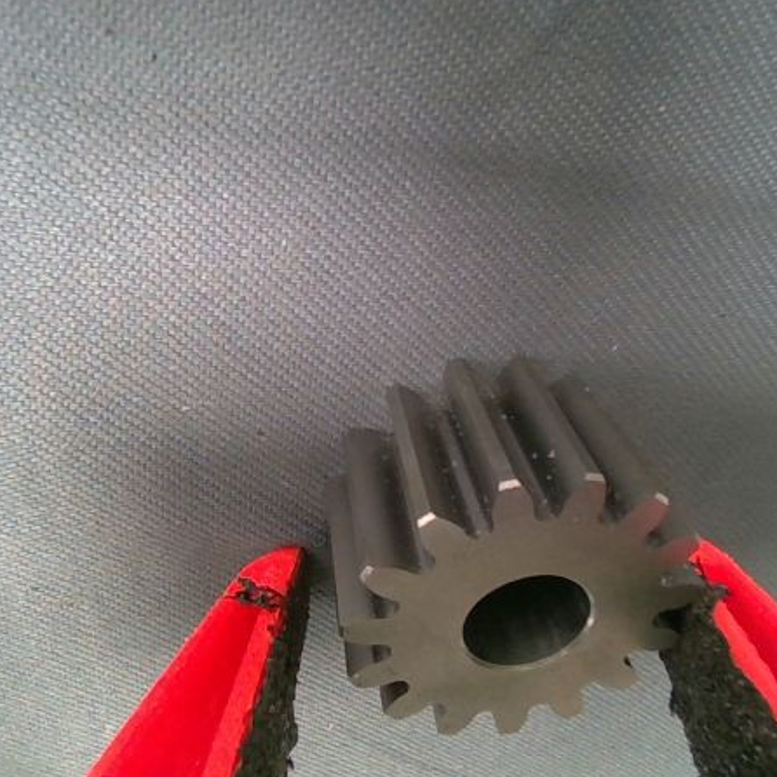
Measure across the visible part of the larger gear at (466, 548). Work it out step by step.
Real span ≈ 3.8 cm
Endpoints: (333, 561), (666, 529)
Span in pixels = √((666 - 333)² + (561 - 529)²) = 335 px
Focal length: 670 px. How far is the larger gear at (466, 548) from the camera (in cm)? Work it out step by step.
Distance from the camera = focal length · real span / span in pixels = 670 · 3.8 / 335 = 7.6 cm
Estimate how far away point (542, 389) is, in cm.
8.0
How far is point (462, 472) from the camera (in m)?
0.075
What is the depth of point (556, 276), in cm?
8.8
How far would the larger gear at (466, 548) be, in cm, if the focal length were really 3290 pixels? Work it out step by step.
Distance from the camera = focal length · real span / span in pixels = 3290 · 3.8 / 335 = 37.3 cm
